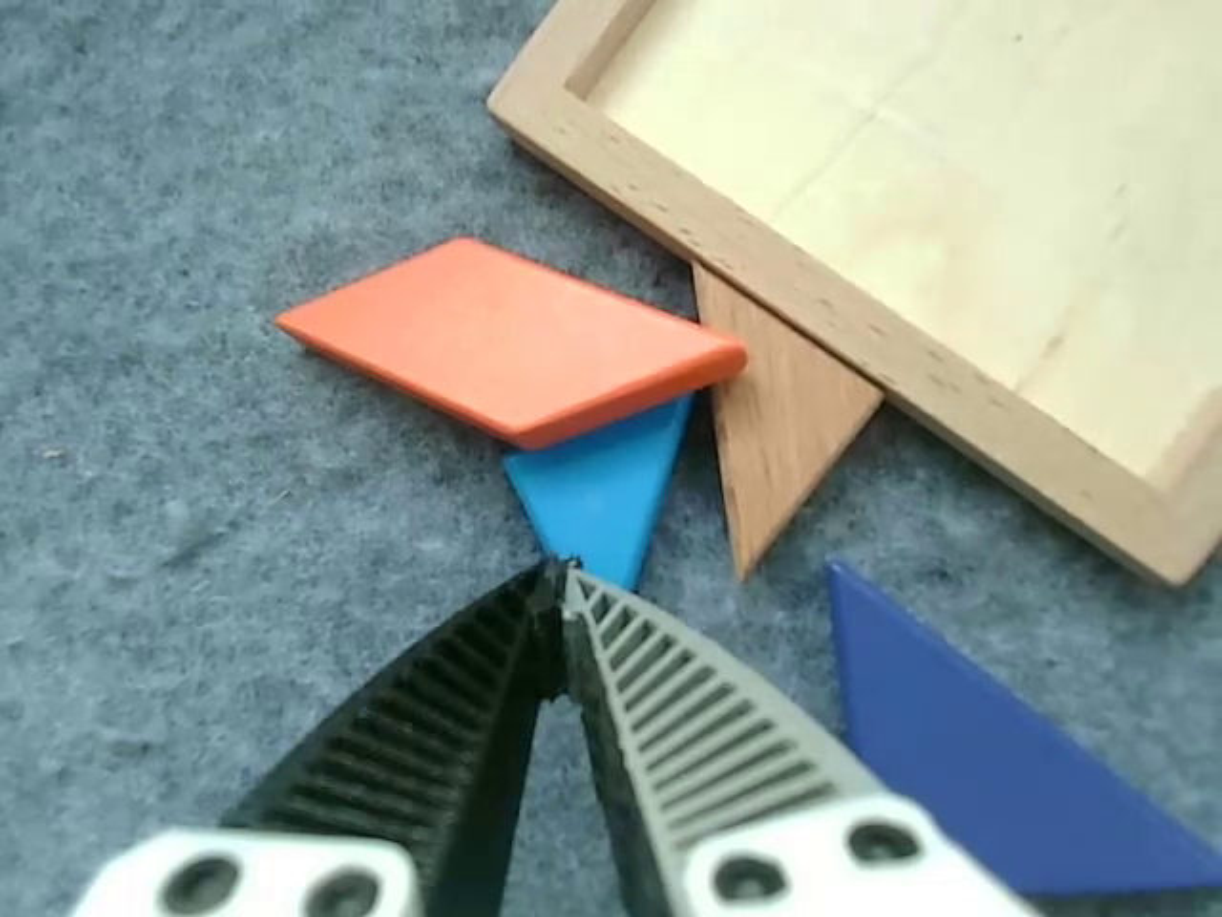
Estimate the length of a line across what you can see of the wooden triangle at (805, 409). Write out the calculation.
Physical span ≈ 2.2 cm
Edges: (717, 422), (880, 399)
Apparent span = √((880 − 717)² + (422 − 399)²) = 165 px
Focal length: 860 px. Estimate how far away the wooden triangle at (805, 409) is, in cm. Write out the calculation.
Depth = focal length × physical span ÷ apparent span = 860 × 2.2 ÷ 165 = 11.5 cm
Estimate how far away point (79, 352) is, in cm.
14.8
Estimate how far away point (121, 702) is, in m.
0.143
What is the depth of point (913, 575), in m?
0.126
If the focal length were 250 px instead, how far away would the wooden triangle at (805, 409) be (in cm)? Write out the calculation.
Depth = focal length × physical span ÷ apparent span = 250 × 2.2 ÷ 165 = 3.3 cm
